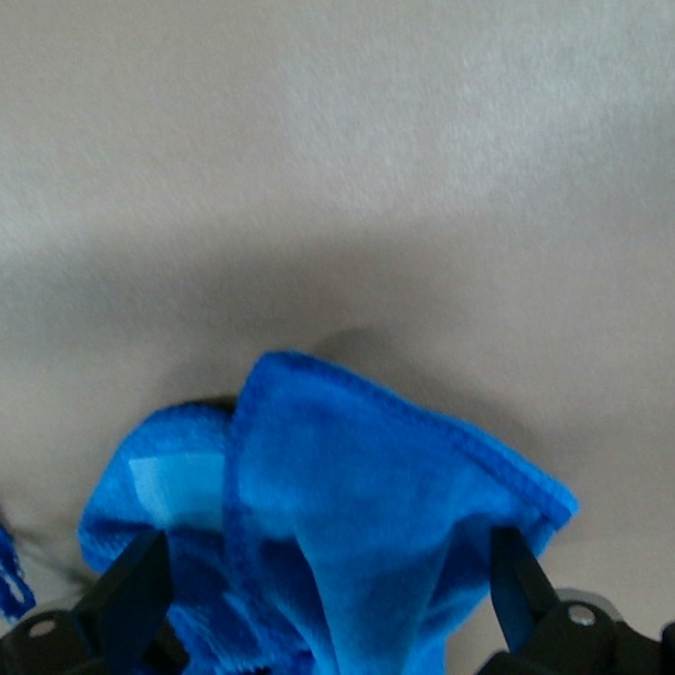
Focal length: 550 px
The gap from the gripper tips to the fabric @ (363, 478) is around 38 millimeters.
